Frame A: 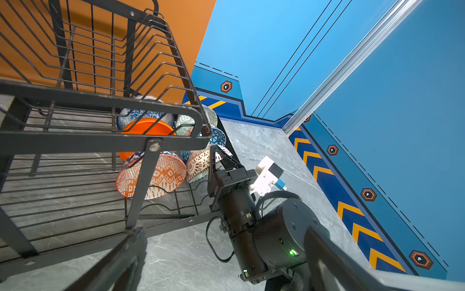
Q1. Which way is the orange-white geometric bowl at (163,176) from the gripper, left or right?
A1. That's left.

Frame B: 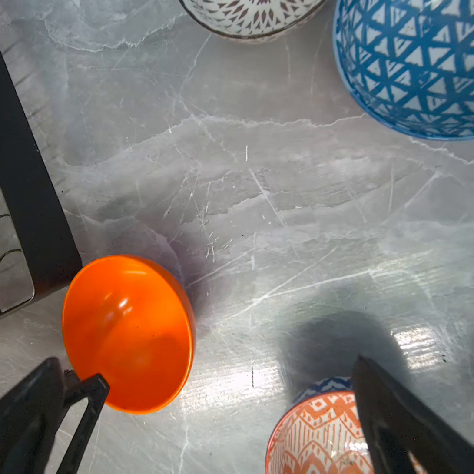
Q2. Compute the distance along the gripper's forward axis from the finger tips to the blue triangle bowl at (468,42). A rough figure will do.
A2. Around 14 centimetres forward.

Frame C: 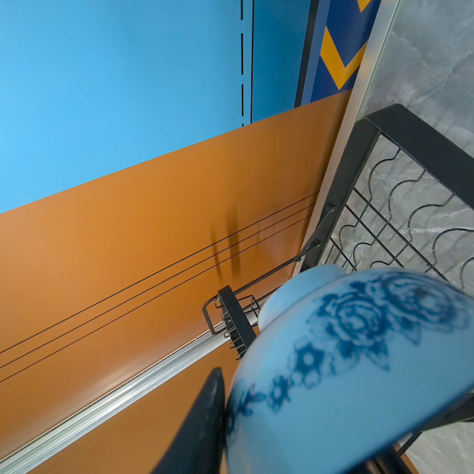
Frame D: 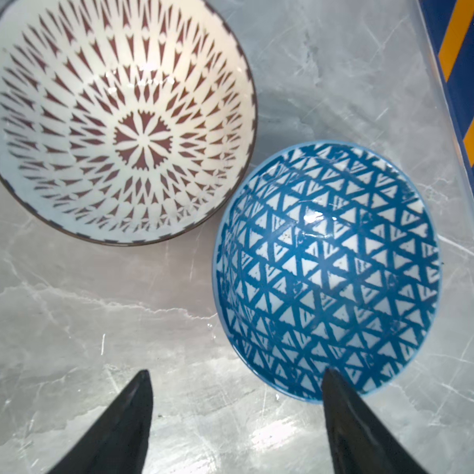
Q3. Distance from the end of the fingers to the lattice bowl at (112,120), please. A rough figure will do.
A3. Approximately 14 centimetres.

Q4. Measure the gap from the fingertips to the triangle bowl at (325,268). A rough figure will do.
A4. 10 centimetres from the fingertips.

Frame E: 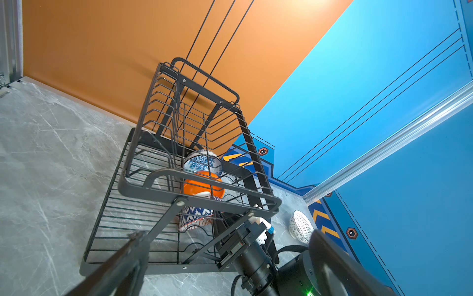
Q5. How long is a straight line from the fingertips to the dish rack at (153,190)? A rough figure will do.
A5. It's 9 centimetres.

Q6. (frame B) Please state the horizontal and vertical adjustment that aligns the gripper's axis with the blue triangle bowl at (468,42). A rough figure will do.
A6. Jog 16 centimetres right and 9 centimetres up.

